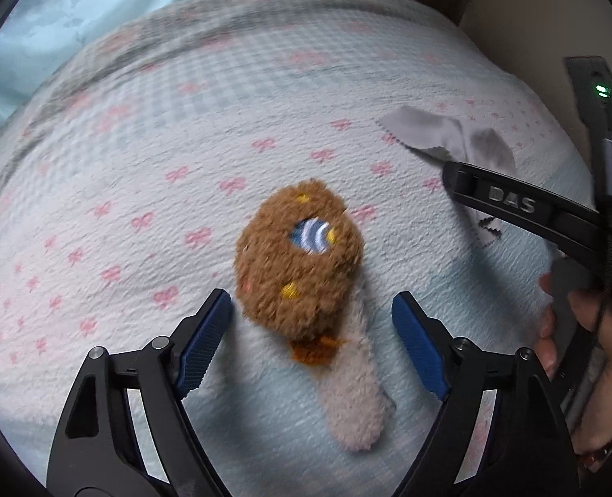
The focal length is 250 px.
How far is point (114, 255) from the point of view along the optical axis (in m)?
0.115

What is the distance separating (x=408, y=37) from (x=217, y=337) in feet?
1.469

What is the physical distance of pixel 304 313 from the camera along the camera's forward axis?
81mm

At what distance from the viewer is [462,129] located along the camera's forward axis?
0.557 ft

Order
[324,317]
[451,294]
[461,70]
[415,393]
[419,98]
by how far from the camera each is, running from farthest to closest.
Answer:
[461,70]
[419,98]
[451,294]
[415,393]
[324,317]

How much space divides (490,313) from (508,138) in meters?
0.207

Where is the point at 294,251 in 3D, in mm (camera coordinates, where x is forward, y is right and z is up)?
(86, -4, -1)

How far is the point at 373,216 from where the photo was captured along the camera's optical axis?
5.48 inches

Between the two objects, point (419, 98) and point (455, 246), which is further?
point (419, 98)

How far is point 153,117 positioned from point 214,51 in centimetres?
12.3

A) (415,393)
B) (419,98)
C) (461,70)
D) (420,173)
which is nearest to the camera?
(415,393)

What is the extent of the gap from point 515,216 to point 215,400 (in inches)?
6.46

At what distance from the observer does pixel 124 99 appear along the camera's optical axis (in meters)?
0.166

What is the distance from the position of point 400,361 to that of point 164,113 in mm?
240

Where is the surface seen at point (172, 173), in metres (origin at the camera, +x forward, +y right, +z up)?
(0.138, -0.086, 0.047)

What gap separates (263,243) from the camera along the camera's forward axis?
0.090 metres

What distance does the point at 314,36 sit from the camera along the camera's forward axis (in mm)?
223

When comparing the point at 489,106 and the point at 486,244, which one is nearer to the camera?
the point at 486,244

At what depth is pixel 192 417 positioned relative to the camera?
9.2cm

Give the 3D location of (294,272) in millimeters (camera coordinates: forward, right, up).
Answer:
(84, -4, -8)

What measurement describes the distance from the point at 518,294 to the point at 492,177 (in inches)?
3.88

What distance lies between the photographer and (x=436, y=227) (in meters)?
0.141

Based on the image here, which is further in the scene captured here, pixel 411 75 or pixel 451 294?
pixel 411 75
